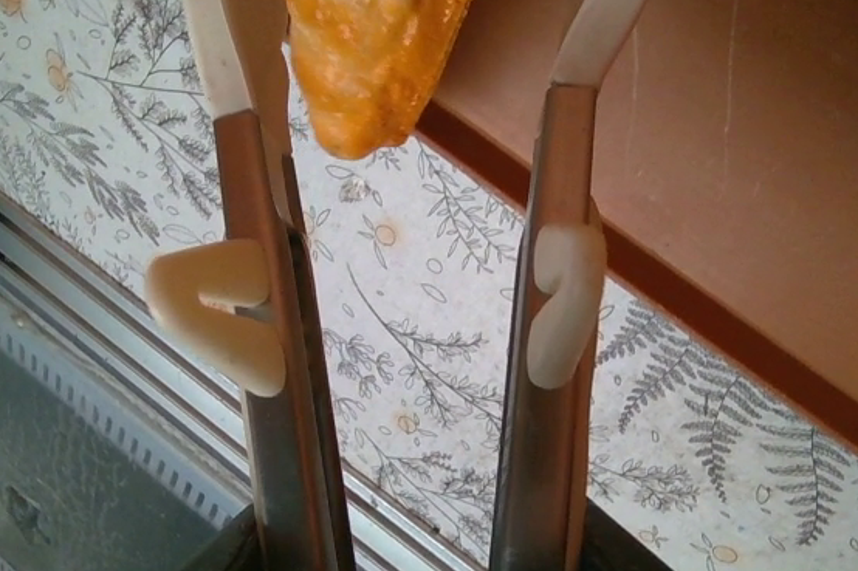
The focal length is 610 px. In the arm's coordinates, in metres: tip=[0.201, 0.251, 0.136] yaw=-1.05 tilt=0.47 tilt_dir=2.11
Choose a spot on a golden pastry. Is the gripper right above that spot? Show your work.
Golden pastry: at (377, 14)
Going straight down, the gripper lands at: (417, 527)
Error right in the picture ≈ -0.040 m
Error up in the picture ≈ 0.073 m
Picture right, in the arm's axes = (cos(yaw), sin(yaw)) = (cos(-1.05), sin(-1.05)) = (0.498, -0.867)
Picture up, in the arm's axes = (-sin(yaw), cos(yaw)) = (0.867, 0.498)
Move = error right × picture right + error up × picture up = -0.040 × (0.498, -0.867) + 0.073 × (0.867, 0.498) = (0.043, 0.071) m
Goal = tip + move = (0.201, 0.251) + (0.043, 0.071) = (0.244, 0.322) m
Distance to move = √(0.043² + 0.071²) = 0.083 m
Lined up (within 0.02 m)? 0.083 ≥ 0.02, so no
